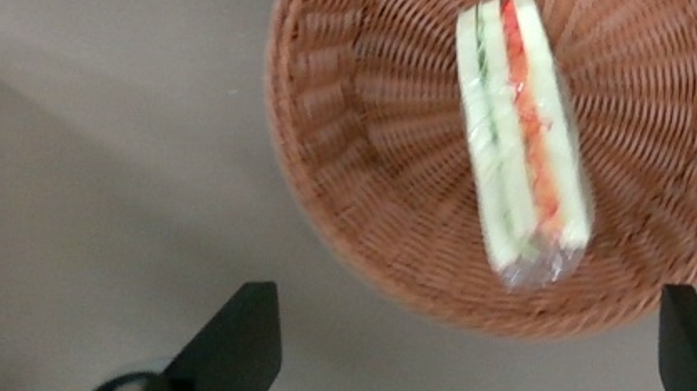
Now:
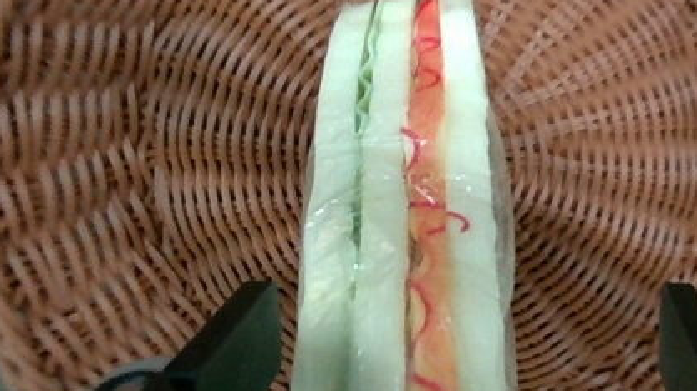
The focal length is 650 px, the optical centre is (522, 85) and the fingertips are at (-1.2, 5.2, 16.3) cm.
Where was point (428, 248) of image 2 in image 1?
[532, 141]
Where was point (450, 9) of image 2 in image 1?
[522, 5]
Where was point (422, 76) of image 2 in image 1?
[512, 48]
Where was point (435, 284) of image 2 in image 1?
[538, 158]
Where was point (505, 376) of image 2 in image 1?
[583, 197]
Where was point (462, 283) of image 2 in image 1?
[552, 156]
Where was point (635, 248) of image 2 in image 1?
[660, 124]
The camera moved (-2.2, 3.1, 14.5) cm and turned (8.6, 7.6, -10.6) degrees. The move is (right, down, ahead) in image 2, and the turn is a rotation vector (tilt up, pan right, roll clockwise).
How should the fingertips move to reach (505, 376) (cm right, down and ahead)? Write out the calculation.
Same point in image 1: (583, 197)
Lens distortion: small
Without the rotation = (583, 197) rotated by (-8.6, -7.6, 10.6) degrees = (466, 302)
Parallax in y = 302 − 376 = -74 px
Pixels from centre = 302 − 85 = 217 px
Depth = (focal length × move down − pixels from centre × move ahead) ÷ parallax = (650 × 3.1 − 217 × 14.5) ÷ (-74) = (2015 − 3146.5) ÷ (-74) = -1131.5 ÷ (-74) = 15.3 cm
Right of the camera = (x − centre x) × depth ÷ focal length = (505 − 522) × 15.3 ÷ 650 = -0.4 cm
Down from the camera = (y − centre y) × depth ÷ focal length = (376 − 85) × 15.3 ÷ 650 = 6.8 cm
From the fingertips = (right, down, depth) − fingertips = (-0.4, 6.8, 15.3) − (-1.2, 5.2, 16.3) = (0.8, 1.6, -1.0) cm
Is that point where the fingertips would close? maybe
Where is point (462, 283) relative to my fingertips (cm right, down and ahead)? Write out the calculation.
Same point in image 1: (552, 156)
Lens distortion: small
Without the rotation = (552, 156) rotated by (-8.6, -7.6, 10.6) degrees = (442, 254)
Parallax in y = 254 − 283 = -29 px
Pixels from centre = 254 − 85 = 169 px
Depth = (focal length × move down − pixels from centre × move ahead) ÷ parallax = (650 × 3.1 − 169 × 14.5) ÷ (-29) = (2015 − 2450.5) ÷ (-29) = -435.5 ÷ (-29) = 15.0 cm
Right of the camera = (x − centre x) × depth ÷ focal length = (462 − 522) × 15.0 ÷ 650 = -1.4 cm
Down from the camera = (y − centre y) × depth ÷ focal length = (283 − 85) × 15.0 ÷ 650 = 4.6 cm
From the fingertips = (right, down, depth) − fingertips = (-1.4, 4.6, 15.0) − (-1.2, 5.2, 16.3) = (-0.2, -0.6, -1.3) cm
Is that point where the fingertips would close? yes
